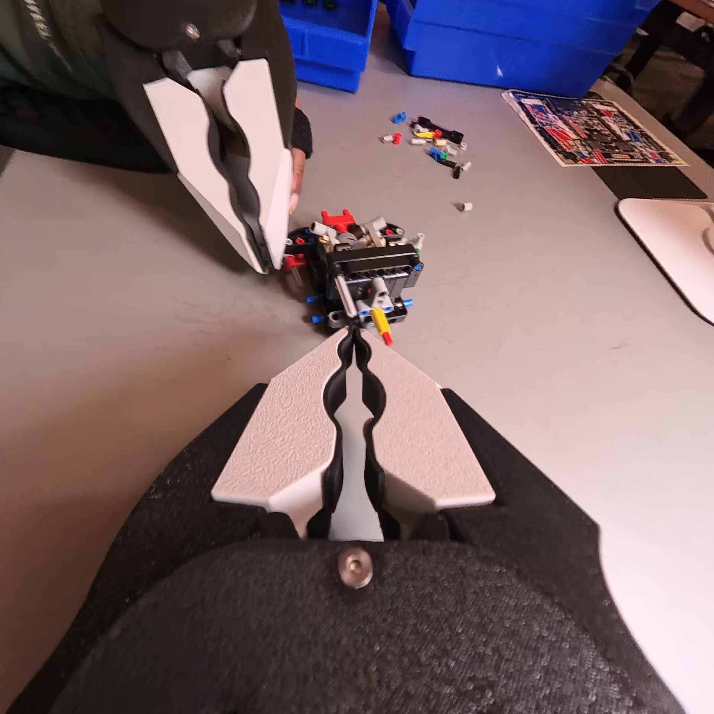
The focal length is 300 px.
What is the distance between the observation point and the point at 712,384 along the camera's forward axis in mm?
220

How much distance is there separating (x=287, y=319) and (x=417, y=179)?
0.674 feet

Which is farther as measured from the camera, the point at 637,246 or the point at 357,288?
the point at 637,246

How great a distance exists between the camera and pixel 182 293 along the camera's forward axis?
0.196 m

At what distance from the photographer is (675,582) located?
0.505 feet

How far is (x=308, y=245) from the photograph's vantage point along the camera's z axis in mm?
196

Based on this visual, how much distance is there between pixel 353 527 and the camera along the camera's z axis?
5.76 inches

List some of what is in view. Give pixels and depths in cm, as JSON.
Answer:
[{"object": "yellow-and-red pin", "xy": [380, 322], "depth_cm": 17.1}, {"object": "small grey connector", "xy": [465, 207], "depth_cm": 27.2}, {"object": "lego build", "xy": [366, 266], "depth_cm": 16.4}, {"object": "instruction sheet", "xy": [591, 131], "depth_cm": 39.6}, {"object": "blue pins", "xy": [317, 319], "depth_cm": 19.3}, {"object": "thin grey axle", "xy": [345, 296], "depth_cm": 16.1}]

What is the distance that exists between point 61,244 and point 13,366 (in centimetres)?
9.1

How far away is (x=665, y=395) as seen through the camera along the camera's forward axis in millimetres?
209

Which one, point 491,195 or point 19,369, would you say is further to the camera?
point 491,195

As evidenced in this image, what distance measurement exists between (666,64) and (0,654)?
4.417 metres

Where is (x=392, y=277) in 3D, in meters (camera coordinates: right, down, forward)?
(0.020, -0.045, 0.169)

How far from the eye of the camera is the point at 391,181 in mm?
285

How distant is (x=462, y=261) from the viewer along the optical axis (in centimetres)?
24.6

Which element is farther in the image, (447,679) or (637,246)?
(637,246)

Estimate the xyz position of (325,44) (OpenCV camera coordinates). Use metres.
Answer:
(-0.032, -0.320, 0.307)

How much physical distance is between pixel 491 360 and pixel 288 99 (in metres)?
0.194
